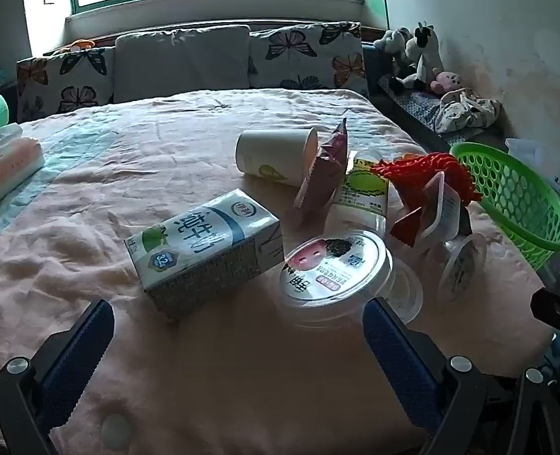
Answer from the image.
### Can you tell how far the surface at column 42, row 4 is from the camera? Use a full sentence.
Measured from the camera, the surface at column 42, row 4 is 1012 mm away.

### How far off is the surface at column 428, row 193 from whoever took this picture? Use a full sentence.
Relative to the camera, the surface at column 428, row 193 sits at a depth of 245 mm.

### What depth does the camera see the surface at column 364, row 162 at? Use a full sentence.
Looking through the camera, the surface at column 364, row 162 is about 328 mm away.

